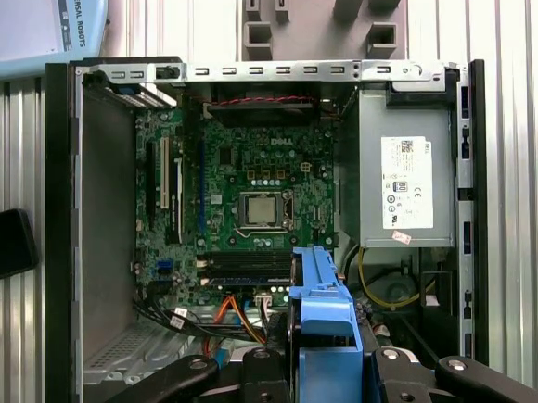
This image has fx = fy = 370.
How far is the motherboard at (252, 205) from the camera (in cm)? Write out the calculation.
Physical size ~ 24.2 cm
Endpoints: (136, 204), (333, 206)
Size in the image = sqrt((333 - 136)**2 + (206 - 204)**2) = 197 px
Distance = focal length * physical size / size in the image = 370 * 24.2 / 197 = 45.5 cm
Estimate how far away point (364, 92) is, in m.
0.312
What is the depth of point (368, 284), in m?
0.454
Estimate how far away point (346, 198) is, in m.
0.406
